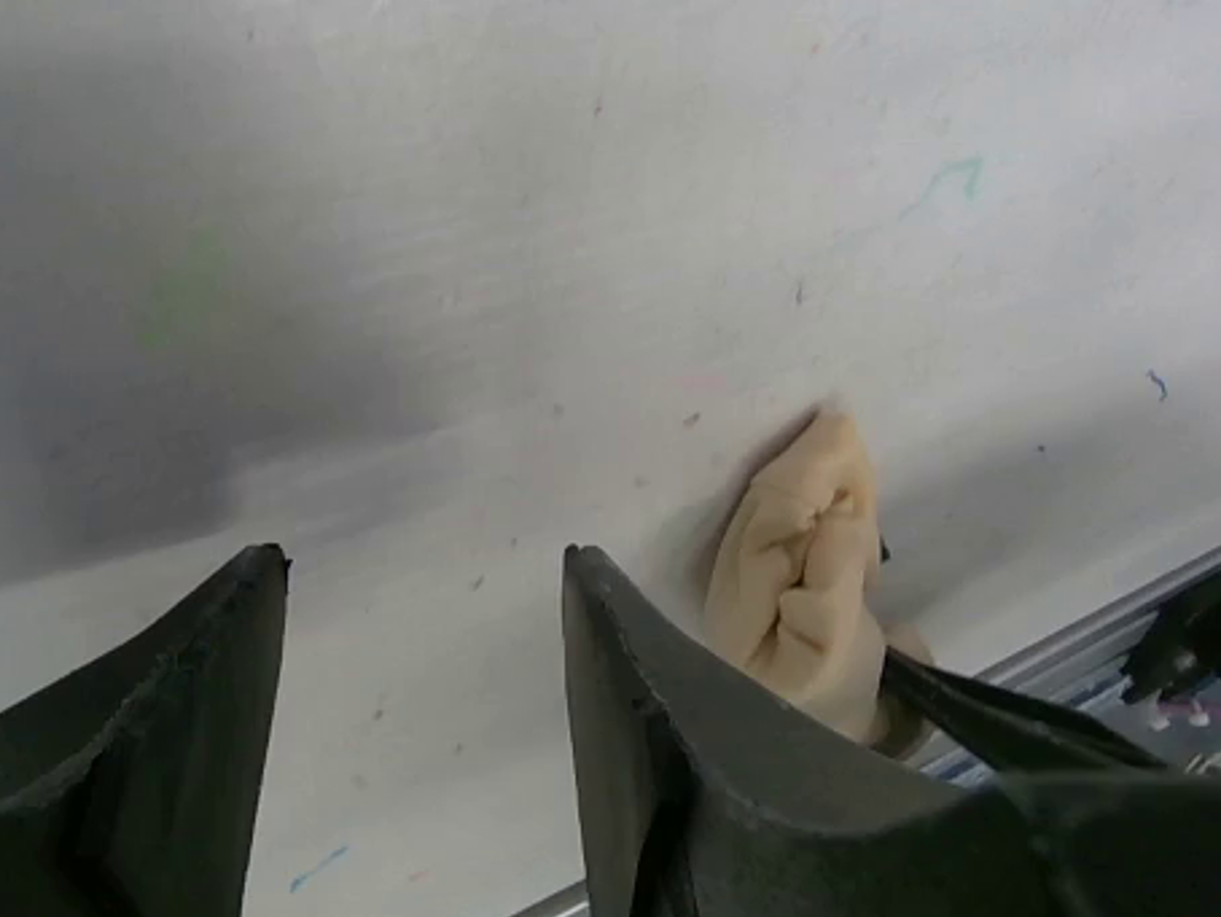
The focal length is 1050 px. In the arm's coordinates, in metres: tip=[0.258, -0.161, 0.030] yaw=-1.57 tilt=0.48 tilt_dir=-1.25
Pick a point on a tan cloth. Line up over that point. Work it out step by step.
Tan cloth: at (800, 552)
Spot straight below the gripper: (371, 466)
Error right in the image ≈ 0.084 m
Error up in the image ≈ -0.046 m
Image right, in the arm's axes = (cos(yaw), sin(yaw)) = (cos(-1.57), sin(-1.57)) = (0.001, -1.000)
Image up, in the arm's axes = (-sin(yaw), cos(yaw)) = (1.000, 0.001)
Move = error right * image right + error up * image up = 0.084 * (0.001, -1.000) + (-0.046) * (1.000, 0.001) = (-0.046, -0.084) m
New position = tip + move = (0.258, -0.161) + (-0.046, -0.084) = (0.212, -0.245) m
Length of the move = sqrt((-0.046)^2 + (-0.084)^2) = 0.096 m
Lined up before the move (within 0.02 m)? 0.096 >= 0.02, so no
